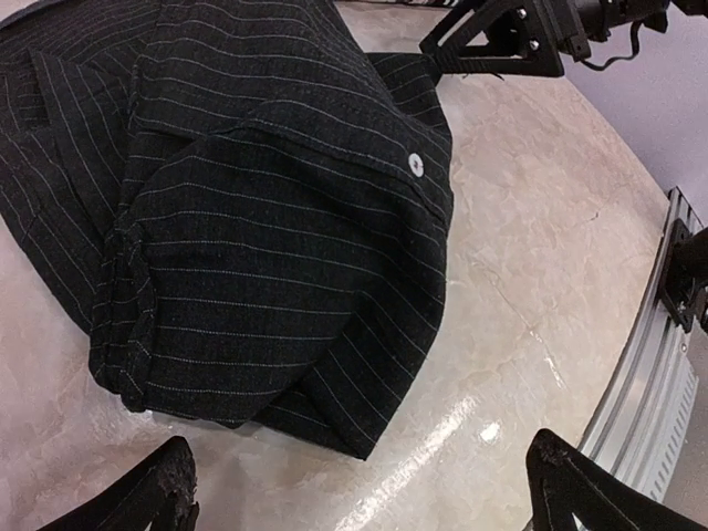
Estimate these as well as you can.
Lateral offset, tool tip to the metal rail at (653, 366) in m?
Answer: It comes to 0.281 metres to the right.
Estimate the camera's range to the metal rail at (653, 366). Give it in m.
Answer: 0.286 metres from the camera.
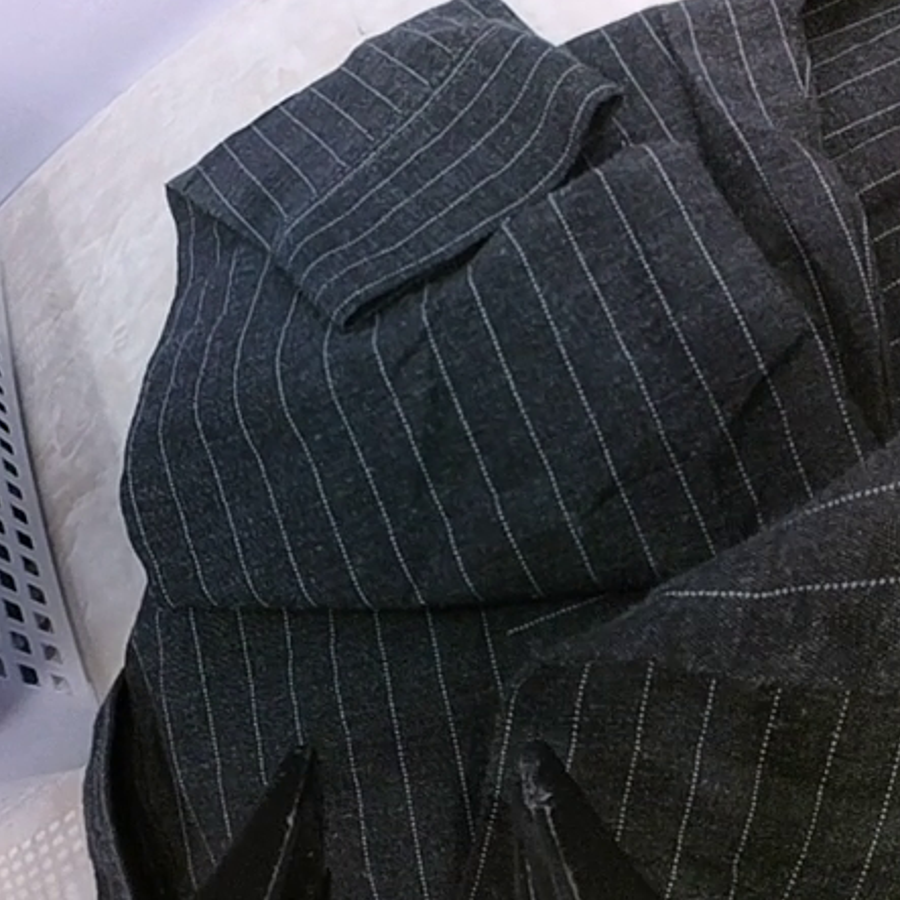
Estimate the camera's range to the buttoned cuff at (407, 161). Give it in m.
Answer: 0.180 metres from the camera.
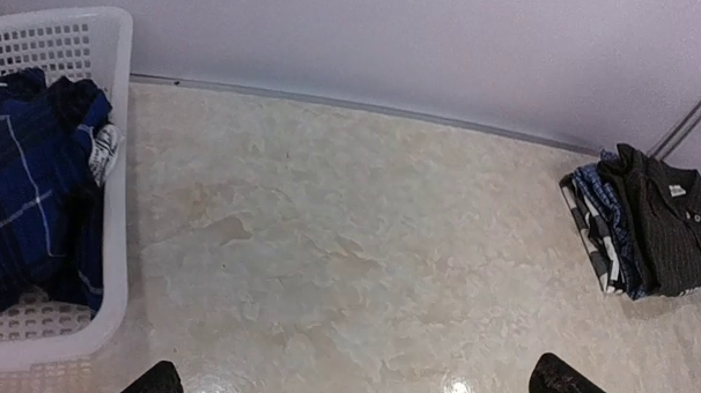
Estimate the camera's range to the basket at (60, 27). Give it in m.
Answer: 0.326 metres from the camera.
